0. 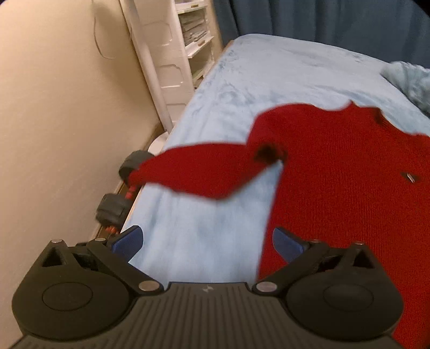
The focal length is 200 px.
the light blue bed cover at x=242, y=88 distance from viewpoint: 18.7 in
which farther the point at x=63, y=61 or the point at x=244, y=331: the point at x=63, y=61
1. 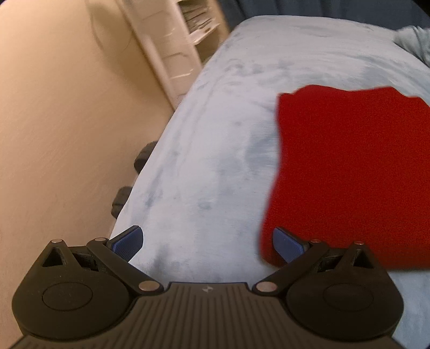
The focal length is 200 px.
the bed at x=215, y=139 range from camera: 12.0 in
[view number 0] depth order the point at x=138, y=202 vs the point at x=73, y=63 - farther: the point at x=73, y=63
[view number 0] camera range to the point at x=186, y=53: 31.4 in
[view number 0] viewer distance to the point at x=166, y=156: 13.3 in
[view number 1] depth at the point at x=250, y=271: 6.9 in
